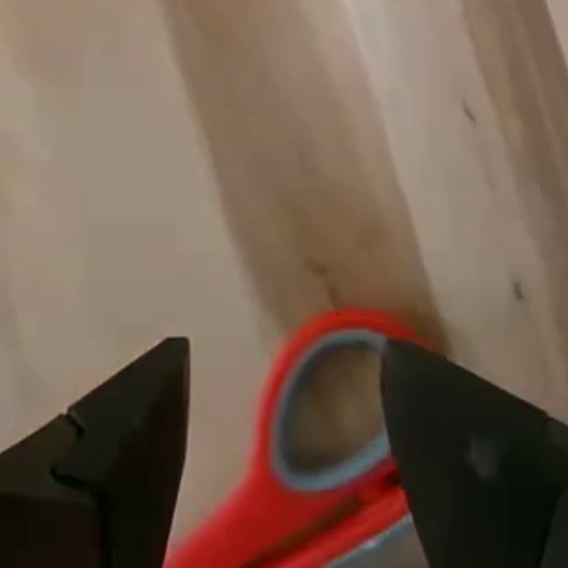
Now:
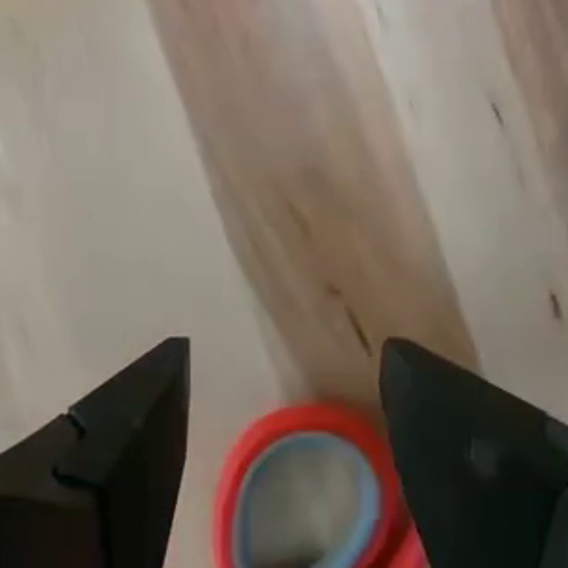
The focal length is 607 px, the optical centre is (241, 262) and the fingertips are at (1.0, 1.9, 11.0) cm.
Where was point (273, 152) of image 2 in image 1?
[271, 148]
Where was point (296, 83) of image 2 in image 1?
[291, 87]
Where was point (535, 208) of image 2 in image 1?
[503, 207]
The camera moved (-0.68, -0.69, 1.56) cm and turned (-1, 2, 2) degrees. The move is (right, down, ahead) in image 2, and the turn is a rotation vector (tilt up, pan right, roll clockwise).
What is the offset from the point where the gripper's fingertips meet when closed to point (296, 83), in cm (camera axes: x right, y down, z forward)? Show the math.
In image 1: (291, 87)
Lens distortion: small
With the camera's turn undone = (291, 87) rotated by (1, -2, -2) degrees = (264, 75)
Disparity in x = 264 - 296 = -32 px
Pixels from centre = 264 - 241 = 23 px
Depth = (focal length * move right - pixels from centre * move ahead) / disparity = (607 * (-0.68) - 23 * 1.56) / (-32) = (-412.76 - 35.88) / (-32) = -448.64 / (-32) = 14.0 cm
Right of the camera = (x - centre x) * depth / focal length = (296 - 241) * 14.0 / 607 = 1.3 cm
Down from the camera = (y - centre y) * depth / focal length = (83 - 262) * 14.0 / 607 = -4.1 cm
Offset = (right, down, depth) - fingertips = (1.3, -4.1, 14.0) - (1.0, 1.9, 11.0) = (0.3, -6.0, 3.0) cm
Between the fingers? no
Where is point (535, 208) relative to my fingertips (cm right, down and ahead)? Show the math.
In image 1: (503, 207)
Lens distortion: small
With the camera's turn undone = (503, 207) rotated by (1, -2, -2) degrees = (476, 189)
Disparity in x = 476 - 535 = -59 px
Pixels from centre = 476 - 241 = 235 px
Depth = (focal length * move right - pixels from centre * move ahead) / disparity = (607 * (-0.68) - 235 * 1.56) / (-59) = (-412.76 - 366.6) / (-59) = -779.36 / (-59) = 13.2 cm
Right of the camera = (x - centre x) * depth / focal length = (535 - 241) * 13.2 / 607 = 6.4 cm
Down from the camera = (y - centre y) * depth / focal length = (208 - 262) * 13.2 / 607 = -1.2 cm
Offset = (right, down, depth) - fingertips = (6.4, -1.2, 13.2) - (1.0, 1.9, 11.0) = (5.4, -3.1, 2.2) cm
Between the fingers? no
